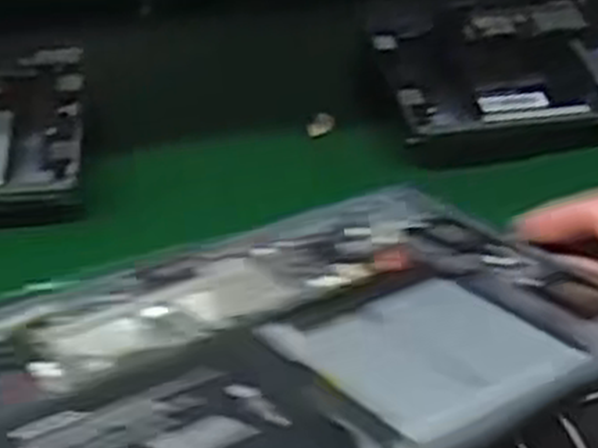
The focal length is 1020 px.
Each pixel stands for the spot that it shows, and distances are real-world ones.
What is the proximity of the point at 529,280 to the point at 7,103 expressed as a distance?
382mm

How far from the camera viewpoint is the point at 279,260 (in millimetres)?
411

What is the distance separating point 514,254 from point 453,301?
0.145ft

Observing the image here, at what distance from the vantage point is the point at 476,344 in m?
0.340

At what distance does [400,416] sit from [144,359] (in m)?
0.094

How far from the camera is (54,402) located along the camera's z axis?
0.331m

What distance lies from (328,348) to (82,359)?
82mm

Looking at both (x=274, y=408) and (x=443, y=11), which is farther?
(x=443, y=11)

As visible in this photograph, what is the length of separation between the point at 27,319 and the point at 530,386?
0.182 m

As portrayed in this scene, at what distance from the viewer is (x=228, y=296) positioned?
38.6 centimetres

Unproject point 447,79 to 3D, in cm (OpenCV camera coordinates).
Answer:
(9.8, -9.4, 67.0)

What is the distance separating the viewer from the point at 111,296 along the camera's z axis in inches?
15.46

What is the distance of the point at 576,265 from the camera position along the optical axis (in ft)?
1.259

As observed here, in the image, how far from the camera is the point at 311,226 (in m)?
0.439

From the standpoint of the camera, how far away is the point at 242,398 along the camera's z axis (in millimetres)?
322

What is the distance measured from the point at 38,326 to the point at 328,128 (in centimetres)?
32.8

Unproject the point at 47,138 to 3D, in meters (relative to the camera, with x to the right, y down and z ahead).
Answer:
(-0.142, -0.048, 0.617)

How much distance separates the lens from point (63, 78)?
66.2cm

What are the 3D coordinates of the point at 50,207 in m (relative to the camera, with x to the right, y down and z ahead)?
(-0.133, -0.008, 0.583)
